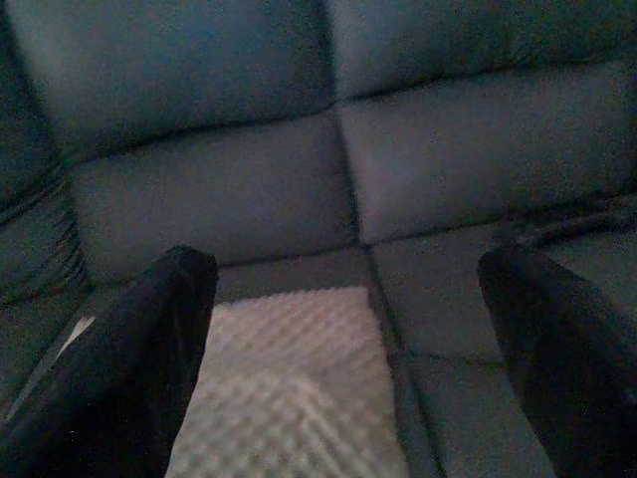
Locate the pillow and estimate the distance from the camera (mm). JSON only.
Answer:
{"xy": [289, 387], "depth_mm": 415}

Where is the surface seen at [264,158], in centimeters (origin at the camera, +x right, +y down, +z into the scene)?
(-10.1, -14.1, 74.5)

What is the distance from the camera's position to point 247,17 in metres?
0.66

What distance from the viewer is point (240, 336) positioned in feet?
1.65

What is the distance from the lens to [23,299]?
2.481ft

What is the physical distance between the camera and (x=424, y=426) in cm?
44.0

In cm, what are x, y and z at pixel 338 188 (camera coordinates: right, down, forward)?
(3.8, -8.8, 76.6)

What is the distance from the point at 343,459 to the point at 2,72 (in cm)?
80.3

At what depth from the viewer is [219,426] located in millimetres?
397

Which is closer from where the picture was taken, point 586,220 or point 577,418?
point 577,418

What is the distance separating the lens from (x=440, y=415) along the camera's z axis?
44.8cm

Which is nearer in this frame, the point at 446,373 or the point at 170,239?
the point at 446,373

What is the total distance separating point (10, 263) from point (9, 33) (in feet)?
1.31

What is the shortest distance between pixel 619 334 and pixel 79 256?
883 mm

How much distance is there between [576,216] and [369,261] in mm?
361

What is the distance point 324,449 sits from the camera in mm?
368

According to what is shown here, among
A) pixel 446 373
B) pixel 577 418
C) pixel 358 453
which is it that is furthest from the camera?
pixel 446 373

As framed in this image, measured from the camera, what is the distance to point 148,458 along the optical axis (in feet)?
0.21
